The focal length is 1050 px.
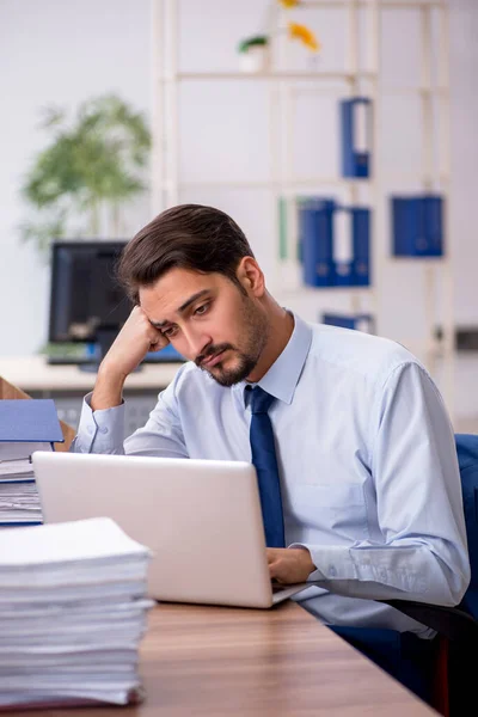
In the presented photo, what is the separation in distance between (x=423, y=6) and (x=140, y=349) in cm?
430

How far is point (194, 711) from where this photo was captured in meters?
1.00

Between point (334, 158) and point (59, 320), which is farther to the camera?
point (334, 158)

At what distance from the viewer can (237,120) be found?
22.1 ft

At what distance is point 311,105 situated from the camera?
6.85 m

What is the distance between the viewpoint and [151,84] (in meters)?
6.62

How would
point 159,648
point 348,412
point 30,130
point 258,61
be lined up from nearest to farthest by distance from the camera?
point 159,648 < point 348,412 < point 258,61 < point 30,130

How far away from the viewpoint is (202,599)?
1.33 m

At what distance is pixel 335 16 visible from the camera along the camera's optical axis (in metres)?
6.84

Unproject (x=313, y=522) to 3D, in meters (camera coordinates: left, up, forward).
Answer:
(-0.12, -0.27, 1.70)

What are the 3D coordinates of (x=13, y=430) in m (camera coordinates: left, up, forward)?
(0.33, -0.11, 1.53)

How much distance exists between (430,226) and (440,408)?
4126 mm

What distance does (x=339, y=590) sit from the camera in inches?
59.1

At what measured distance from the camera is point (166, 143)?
638 centimetres

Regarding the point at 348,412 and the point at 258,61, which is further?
the point at 258,61

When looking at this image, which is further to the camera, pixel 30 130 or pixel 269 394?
pixel 30 130

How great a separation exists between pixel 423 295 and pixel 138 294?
17.4 feet

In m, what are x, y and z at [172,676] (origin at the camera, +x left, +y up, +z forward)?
(0.07, -0.33, 1.09)

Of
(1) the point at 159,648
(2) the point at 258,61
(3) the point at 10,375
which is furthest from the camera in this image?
(2) the point at 258,61

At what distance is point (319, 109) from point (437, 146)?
2.66ft

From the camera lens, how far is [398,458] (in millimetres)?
1576

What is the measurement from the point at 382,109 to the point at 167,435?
5.33m

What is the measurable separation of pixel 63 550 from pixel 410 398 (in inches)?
30.4
